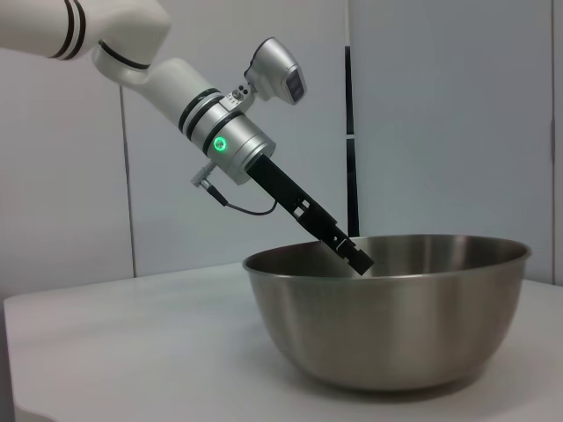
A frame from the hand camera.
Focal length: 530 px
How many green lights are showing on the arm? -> There is one green light on the arm.
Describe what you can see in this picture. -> A white and silver robot arm reaches in from the upper left, with its black gripper pointing down towards a metal bowl. The bowl sits on a white table, and there are pale panels behind it.
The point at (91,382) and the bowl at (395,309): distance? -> 0.274 m
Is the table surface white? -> Yes, the table surface is white.
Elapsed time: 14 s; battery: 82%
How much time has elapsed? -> 14 seconds
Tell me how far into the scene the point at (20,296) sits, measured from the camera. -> 0.779 m
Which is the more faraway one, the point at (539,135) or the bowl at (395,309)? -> the point at (539,135)
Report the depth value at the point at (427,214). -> 0.881 m
